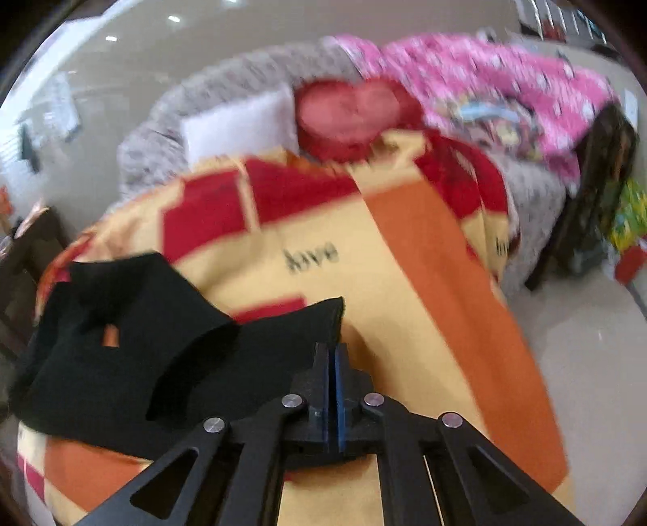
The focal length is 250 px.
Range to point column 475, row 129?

Around 0.469 metres

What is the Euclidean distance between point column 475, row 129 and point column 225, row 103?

Around 0.818 metres

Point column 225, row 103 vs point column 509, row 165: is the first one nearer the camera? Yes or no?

No

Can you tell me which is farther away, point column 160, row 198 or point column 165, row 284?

Point column 160, row 198

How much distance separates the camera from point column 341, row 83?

Around 0.681 metres

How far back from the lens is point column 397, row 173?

Around 0.273 metres

